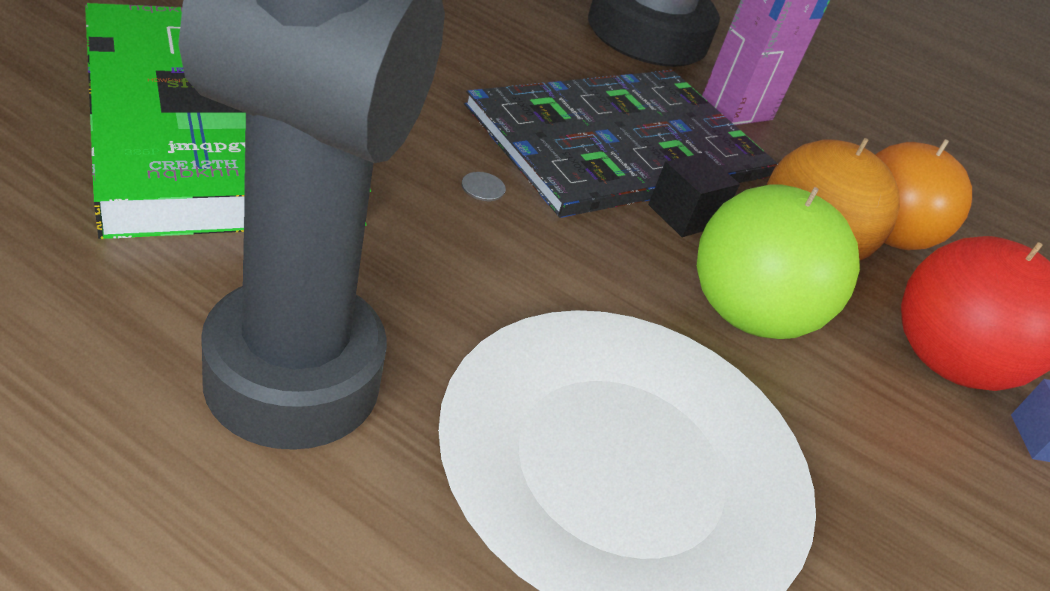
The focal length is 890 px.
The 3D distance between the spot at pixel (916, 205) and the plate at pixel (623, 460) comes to 10.6 inches.
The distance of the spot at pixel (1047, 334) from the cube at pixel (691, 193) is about 7.6 inches.
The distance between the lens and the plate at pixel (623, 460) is 15.4 inches.
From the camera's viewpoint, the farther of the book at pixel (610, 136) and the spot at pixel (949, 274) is the book at pixel (610, 136).
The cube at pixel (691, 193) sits 20.3 inches from the camera.
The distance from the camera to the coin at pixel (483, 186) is 20.5 inches.
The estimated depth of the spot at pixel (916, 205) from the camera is 20.9 inches.
